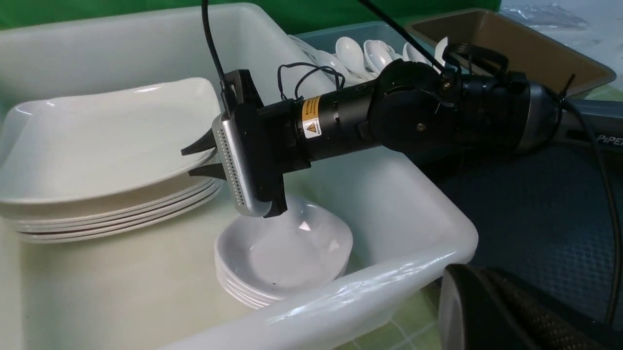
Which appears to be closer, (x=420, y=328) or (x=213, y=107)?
(x=420, y=328)

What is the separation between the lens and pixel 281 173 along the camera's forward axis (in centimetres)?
38.7

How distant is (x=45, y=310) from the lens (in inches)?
17.18

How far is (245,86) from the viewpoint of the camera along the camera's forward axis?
370 mm

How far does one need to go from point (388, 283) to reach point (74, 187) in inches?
15.75

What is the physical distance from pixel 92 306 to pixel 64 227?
8.9 cm

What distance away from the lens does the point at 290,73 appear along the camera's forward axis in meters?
0.569

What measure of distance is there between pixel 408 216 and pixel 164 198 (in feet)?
0.867

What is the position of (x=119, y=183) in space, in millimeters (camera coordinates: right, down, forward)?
(-236, 4, 539)

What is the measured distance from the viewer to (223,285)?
442mm

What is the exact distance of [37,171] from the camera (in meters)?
0.535

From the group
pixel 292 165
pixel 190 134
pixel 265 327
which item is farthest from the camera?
pixel 190 134

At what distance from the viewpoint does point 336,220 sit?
0.475m

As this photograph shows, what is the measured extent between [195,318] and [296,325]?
0.643 feet

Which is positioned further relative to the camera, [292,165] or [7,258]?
[7,258]

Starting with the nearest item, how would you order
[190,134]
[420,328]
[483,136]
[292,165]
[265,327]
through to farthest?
[265,327] < [483,136] < [292,165] < [420,328] < [190,134]

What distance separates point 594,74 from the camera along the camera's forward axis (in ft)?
2.450

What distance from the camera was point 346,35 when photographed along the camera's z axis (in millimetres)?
774

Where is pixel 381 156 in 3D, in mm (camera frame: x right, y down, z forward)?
(68, -23, 433)

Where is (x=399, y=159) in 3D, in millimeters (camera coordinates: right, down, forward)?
(84, -20, 425)

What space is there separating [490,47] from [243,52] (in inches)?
20.81

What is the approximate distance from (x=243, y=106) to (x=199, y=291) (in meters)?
0.217

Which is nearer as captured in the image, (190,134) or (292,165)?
(292,165)
